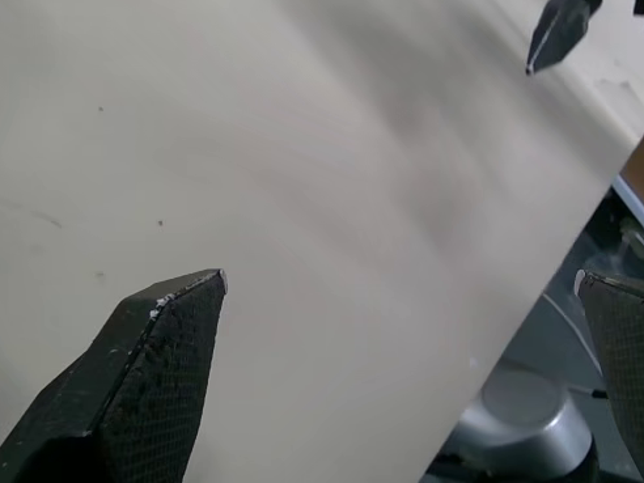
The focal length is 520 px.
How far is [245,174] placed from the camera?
0.20 meters

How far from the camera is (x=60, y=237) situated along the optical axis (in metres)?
0.15

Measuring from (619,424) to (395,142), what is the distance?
7.38 inches

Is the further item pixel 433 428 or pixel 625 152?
pixel 625 152

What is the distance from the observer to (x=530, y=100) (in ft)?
1.11

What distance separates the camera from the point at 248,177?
0.20 meters

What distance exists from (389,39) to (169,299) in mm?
251

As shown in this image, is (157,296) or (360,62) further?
(360,62)

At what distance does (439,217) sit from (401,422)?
0.10m

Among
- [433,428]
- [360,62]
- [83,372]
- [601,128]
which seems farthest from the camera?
[601,128]

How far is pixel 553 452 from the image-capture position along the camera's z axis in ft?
1.22

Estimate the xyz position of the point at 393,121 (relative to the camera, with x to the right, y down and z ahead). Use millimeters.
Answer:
(36, -60, 257)

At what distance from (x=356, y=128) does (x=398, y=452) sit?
0.14 meters

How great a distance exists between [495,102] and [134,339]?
0.29 m

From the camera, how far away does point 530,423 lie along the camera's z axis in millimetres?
383

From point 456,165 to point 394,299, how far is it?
0.10m

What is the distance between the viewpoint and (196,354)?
0.09 meters

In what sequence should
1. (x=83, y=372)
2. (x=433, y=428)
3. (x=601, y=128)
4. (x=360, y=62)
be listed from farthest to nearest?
(x=601, y=128) > (x=360, y=62) > (x=433, y=428) > (x=83, y=372)

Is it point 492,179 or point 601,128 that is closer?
point 492,179

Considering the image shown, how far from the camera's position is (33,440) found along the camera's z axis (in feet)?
0.19

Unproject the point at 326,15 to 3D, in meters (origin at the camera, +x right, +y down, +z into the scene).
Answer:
(0.003, -0.119, 0.272)

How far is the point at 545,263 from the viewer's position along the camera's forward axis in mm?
263

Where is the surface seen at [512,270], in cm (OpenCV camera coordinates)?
(9.4, 1.4, 24.8)
